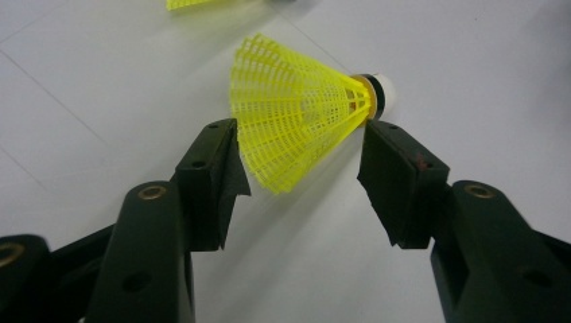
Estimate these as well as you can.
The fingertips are 4.4 cm off the table.
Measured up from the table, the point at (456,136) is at 0.0 cm.
